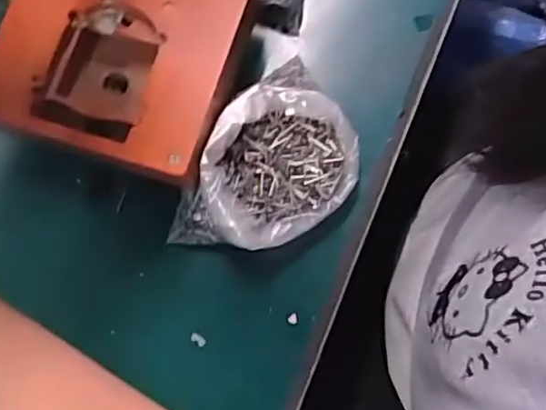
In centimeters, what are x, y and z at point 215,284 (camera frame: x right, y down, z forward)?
(-4.1, 5.6, 44.5)

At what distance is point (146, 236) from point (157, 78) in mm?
115

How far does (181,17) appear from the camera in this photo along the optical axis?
0.410 metres

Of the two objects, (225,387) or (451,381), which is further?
(225,387)

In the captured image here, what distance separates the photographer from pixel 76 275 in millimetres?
445

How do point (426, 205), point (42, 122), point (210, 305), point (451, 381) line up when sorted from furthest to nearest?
point (426, 205) > point (210, 305) > point (42, 122) > point (451, 381)

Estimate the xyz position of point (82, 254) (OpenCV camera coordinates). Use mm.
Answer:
(-136, 35, 448)

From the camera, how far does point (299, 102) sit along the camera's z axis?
0.426m

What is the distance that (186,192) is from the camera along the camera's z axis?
17.10 inches

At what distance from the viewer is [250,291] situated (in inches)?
17.48

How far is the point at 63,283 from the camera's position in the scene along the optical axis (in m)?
0.443

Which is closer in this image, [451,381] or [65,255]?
[451,381]

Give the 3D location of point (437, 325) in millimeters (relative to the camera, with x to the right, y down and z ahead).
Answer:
(89, 66, 338)

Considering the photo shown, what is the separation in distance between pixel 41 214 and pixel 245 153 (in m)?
0.151

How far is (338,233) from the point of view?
1.480 feet

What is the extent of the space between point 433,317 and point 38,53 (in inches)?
12.00

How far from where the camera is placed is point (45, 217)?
445 mm

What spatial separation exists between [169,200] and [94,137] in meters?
0.078

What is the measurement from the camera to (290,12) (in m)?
0.464

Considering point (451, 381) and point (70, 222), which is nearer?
point (451, 381)

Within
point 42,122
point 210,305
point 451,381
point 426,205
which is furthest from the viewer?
point 426,205

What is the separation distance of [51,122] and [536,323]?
1.003 ft

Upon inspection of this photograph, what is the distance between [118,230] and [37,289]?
68 mm
